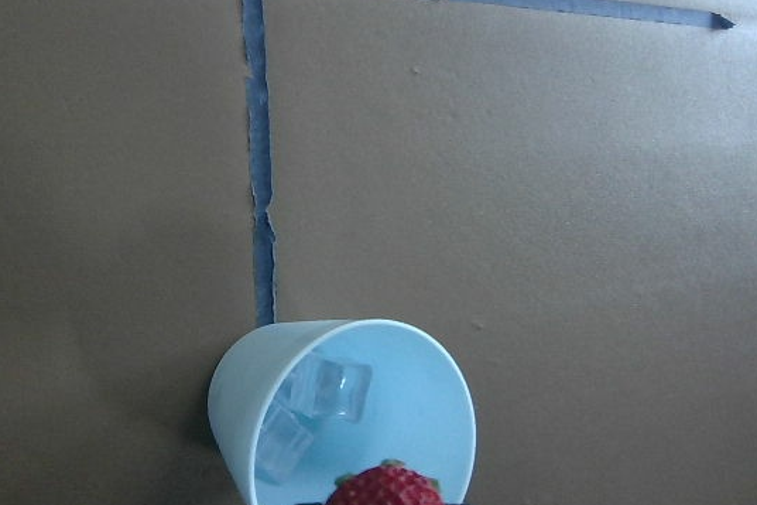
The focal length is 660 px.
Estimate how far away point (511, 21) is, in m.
0.34
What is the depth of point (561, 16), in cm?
35.6
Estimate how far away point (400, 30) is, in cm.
31.0
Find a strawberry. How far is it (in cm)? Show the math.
Position in the image: (382, 497)
Opposite edges: (334, 493), (438, 493)
Size in pixels = 438 - 334 = 104 px
True size: about 2.3 cm
Depth = focal length * true size / size in pixels = 660 * 2.3 / 104 = 14.6 cm
